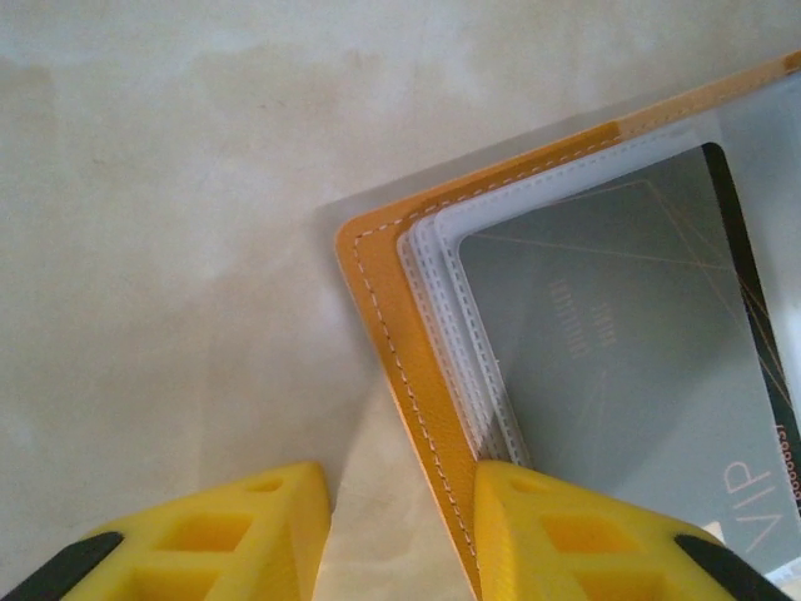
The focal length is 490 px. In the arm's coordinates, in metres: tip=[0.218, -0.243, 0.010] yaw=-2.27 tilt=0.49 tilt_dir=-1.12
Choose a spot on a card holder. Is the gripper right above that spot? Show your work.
Card holder: pixel (585, 266)
Going straight down, the gripper lands at: (394, 481)
Error right in the picture ~ 0.034 m
Error up in the picture ~ 0.042 m
Picture right, in the arm's axes = (cos(yaw), sin(yaw)) = (cos(-2.27), sin(-2.27)) = (-0.644, -0.765)
Picture up, in the arm's axes = (-sin(yaw), cos(yaw)) = (0.765, -0.644)
Move = error right * picture right + error up * picture up = 0.034 * (-0.644, -0.765) + 0.042 * (0.765, -0.644) = (0.010, -0.053) m
Target = tip + move = (0.218, -0.243) + (0.010, -0.053) = (0.228, -0.296) m
Distance to move = sqrt(0.010**2 + (-0.053)**2) = 0.054 m
Lined up (within 0.02 m)? 0.054 >= 0.02, so no
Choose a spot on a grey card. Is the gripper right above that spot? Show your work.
Grey card: pixel (607, 291)
Going straight down, the gripper lands at: (394, 481)
Error right in the picture ~ 0.039 m
Error up in the picture ~ 0.037 m
Picture right, in the arm's axes = (cos(yaw), sin(yaw)) = (cos(-2.27), sin(-2.27)) = (-0.644, -0.765)
Picture up, in the arm's axes = (-sin(yaw), cos(yaw)) = (0.765, -0.644)
Move = error right * picture right + error up * picture up = 0.039 * (-0.644, -0.765) + 0.037 * (0.765, -0.644) = (0.003, -0.054) m
Target = tip + move = (0.218, -0.243) + (0.003, -0.054) = (0.221, -0.297) m
Distance to move = sqrt(0.003**2 + (-0.054)**2) = 0.054 m
Lined up (within 0.02 m)? 0.054 >= 0.02, so no
